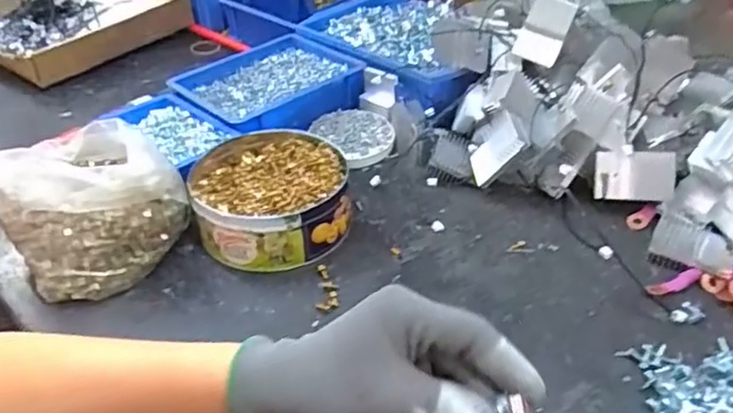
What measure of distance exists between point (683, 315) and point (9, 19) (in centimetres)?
99.6

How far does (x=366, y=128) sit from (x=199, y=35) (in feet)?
1.317

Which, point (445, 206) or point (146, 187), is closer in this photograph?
point (146, 187)

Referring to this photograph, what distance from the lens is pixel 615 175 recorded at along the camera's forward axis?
1.991 feet

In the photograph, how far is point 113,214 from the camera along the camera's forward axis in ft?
1.744

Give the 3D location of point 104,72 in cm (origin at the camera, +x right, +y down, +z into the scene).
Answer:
(-37.8, -19.4, 90.8)

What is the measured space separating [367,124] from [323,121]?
0.054m

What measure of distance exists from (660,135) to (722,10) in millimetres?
621

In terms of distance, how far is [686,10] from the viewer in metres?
1.094

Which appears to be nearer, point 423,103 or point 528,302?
point 528,302

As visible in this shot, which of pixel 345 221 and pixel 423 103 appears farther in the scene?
pixel 423 103

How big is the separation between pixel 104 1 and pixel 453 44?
0.670 m

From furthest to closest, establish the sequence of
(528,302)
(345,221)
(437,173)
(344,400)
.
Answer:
(437,173) → (345,221) → (528,302) → (344,400)

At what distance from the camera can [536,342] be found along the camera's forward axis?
1.651 feet

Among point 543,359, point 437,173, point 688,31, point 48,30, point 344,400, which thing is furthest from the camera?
point 688,31

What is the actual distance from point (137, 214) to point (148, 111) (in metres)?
0.213

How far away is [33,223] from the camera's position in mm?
533

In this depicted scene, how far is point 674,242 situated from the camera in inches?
22.23

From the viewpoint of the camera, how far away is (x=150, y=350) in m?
0.361

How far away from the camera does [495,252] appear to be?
0.588 m

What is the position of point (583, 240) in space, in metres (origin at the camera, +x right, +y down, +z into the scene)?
(0.207, 0.033, 0.600)

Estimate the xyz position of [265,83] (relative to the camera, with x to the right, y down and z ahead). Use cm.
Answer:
(-12.6, -15.3, 78.3)

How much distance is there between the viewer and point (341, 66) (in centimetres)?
77.4
